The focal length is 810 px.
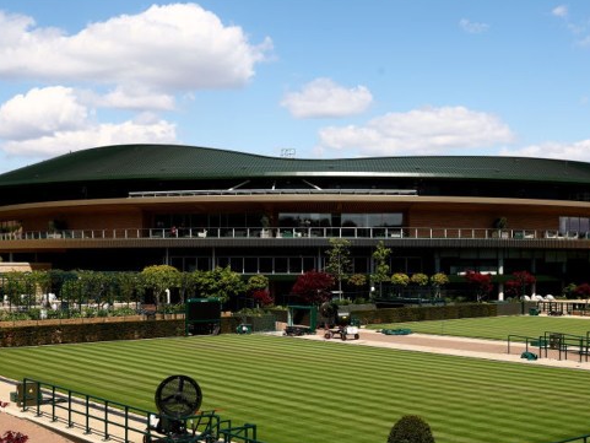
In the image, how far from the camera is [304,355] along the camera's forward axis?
47.1m

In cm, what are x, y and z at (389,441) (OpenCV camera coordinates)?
(184, 430, 1555)

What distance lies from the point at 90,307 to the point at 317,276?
19.0 metres

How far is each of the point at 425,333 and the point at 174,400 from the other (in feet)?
137

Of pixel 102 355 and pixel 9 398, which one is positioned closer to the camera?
pixel 9 398

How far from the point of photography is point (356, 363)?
1692 inches

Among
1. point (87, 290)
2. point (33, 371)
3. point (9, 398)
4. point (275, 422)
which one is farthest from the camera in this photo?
point (87, 290)

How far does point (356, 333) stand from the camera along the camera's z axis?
5637 centimetres

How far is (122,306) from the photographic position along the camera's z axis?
225 feet

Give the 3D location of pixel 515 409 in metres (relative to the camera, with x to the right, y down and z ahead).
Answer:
(8.11, 6.91, 28.96)

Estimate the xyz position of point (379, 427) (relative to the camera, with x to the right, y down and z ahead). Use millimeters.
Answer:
(2740, 6697, 25858)

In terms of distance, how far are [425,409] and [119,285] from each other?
42.5 m

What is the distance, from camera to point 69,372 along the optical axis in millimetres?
40576

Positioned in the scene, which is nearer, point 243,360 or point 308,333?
point 243,360

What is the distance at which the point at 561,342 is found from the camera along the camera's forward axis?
46.6 metres

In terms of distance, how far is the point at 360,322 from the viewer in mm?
67703

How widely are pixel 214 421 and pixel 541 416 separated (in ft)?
37.3

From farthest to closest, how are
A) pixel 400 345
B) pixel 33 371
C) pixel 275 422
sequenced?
pixel 400 345 > pixel 33 371 > pixel 275 422

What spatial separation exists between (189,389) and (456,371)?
67.8 ft

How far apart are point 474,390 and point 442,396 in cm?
222

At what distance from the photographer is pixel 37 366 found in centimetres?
4337

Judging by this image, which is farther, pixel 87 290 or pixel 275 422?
pixel 87 290

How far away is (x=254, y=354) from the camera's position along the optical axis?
1888 inches
